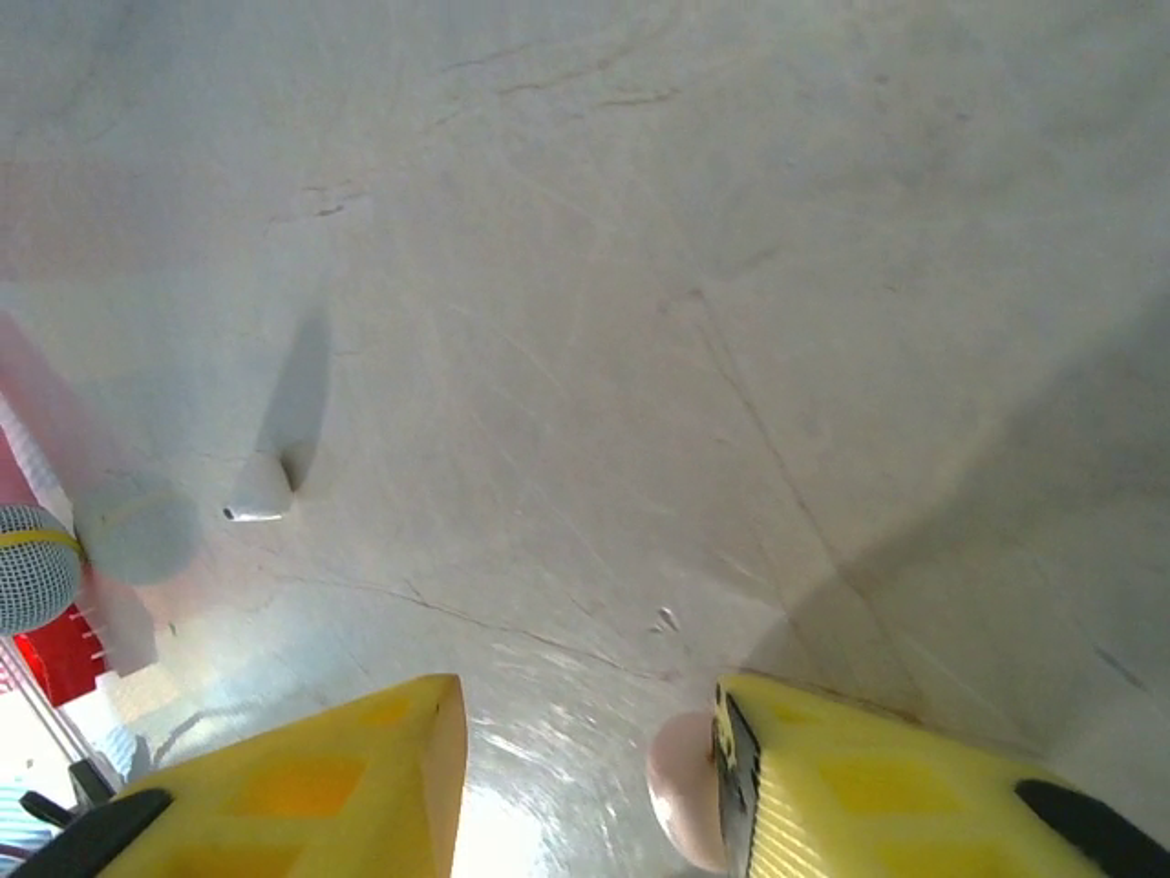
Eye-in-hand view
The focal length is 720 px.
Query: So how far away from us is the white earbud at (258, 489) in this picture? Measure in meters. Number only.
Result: 0.167
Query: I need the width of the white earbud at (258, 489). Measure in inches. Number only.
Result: 0.5
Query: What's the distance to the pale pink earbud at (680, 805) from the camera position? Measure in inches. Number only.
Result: 3.9
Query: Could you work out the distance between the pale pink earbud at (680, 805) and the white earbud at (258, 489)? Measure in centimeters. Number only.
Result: 11.8
